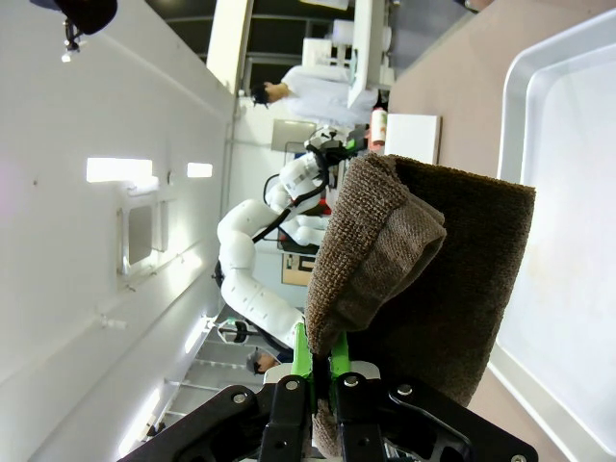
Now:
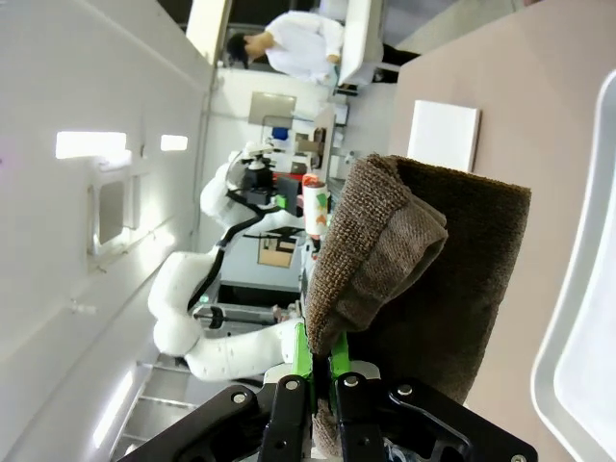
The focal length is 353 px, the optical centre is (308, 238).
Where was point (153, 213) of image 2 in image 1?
[181, 237]
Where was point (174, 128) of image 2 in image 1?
[199, 156]
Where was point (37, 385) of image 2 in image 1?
[65, 394]
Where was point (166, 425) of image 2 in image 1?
hidden
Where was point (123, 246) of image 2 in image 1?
[152, 268]
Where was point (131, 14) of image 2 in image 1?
[153, 47]
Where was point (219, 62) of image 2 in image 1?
[240, 91]
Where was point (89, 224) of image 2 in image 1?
[118, 246]
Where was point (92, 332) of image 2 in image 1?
[121, 348]
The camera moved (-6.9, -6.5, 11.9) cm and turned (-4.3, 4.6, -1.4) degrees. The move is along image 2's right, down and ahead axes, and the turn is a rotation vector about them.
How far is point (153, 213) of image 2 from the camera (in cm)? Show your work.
Match in image 1: (181, 237)
Lens distortion: too large to triangulate
Estimated depth ≈ 384.2 cm
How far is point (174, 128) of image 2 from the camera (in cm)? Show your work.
Match in image 1: (199, 156)
Lens distortion: too large to triangulate
Estimated depth ≈ 423.7 cm
